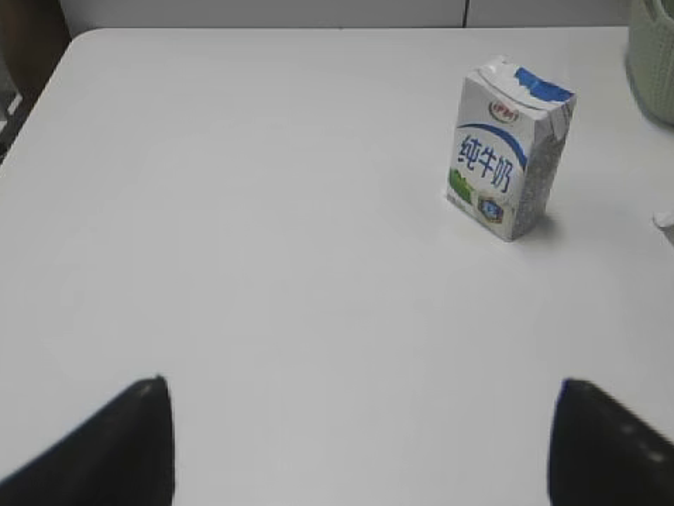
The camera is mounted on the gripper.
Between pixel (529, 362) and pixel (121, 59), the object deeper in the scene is pixel (121, 59).
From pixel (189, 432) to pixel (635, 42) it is 48 cm.
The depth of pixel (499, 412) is 39 cm.
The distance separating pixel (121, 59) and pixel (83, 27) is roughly 7 cm.
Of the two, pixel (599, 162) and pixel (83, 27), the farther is pixel (83, 27).
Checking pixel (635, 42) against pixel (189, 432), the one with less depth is pixel (189, 432).
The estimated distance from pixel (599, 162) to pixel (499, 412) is 25 cm.
